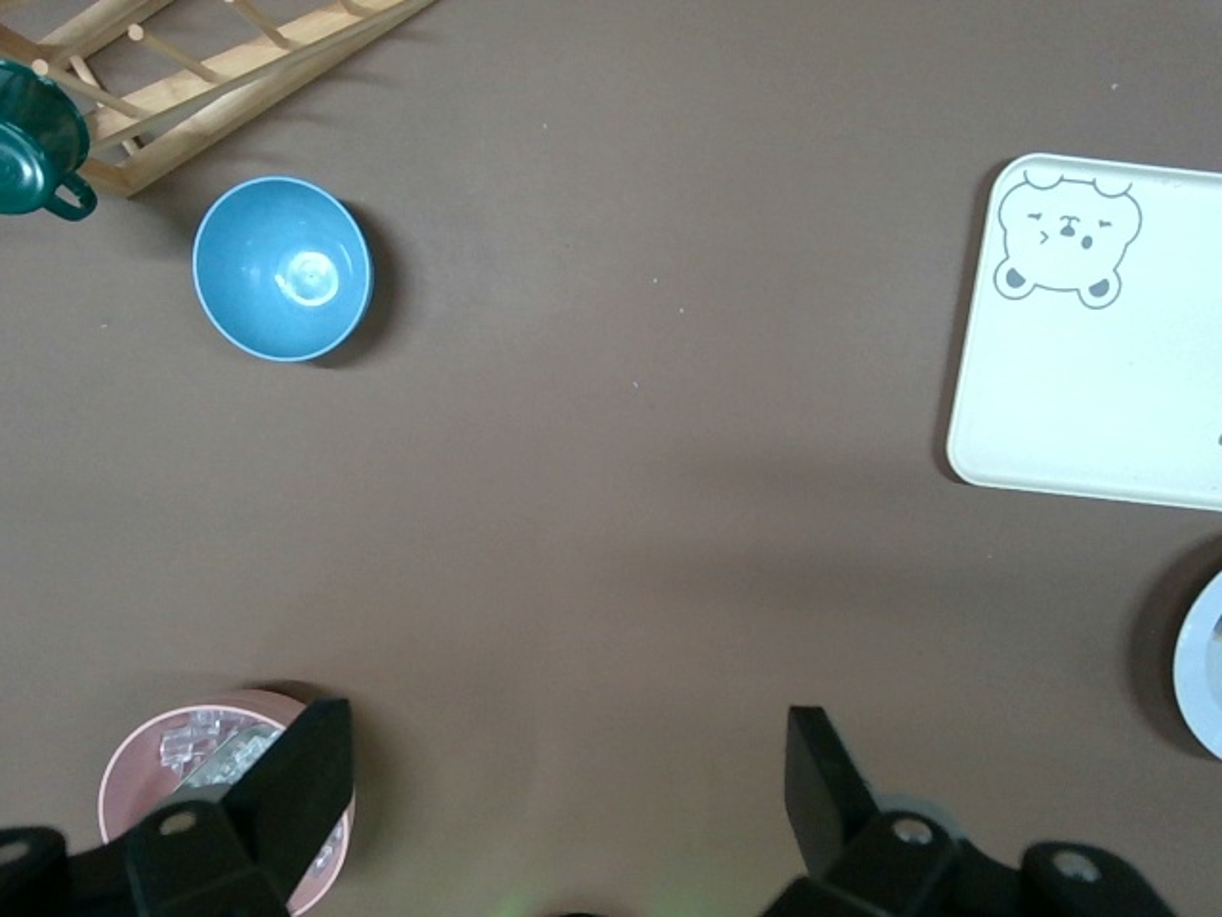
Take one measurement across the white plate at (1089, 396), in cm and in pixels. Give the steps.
True size ≈ 26.9 cm
Edge pixels: (1082, 495), (1117, 163)
Size in pixels = √((1117 - 1082)² + (495 - 163)²) = 334 px
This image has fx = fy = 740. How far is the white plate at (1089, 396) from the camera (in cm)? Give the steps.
Depth = focal length · true size / size in pixels = 740 · 26.9 / 334 = 59.6 cm
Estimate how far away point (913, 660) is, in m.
0.651
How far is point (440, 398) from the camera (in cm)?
61.8
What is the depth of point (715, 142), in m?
0.586
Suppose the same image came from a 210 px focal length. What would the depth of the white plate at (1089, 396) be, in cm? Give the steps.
Depth = focal length · true size / size in pixels = 210 · 26.9 / 334 = 16.9 cm
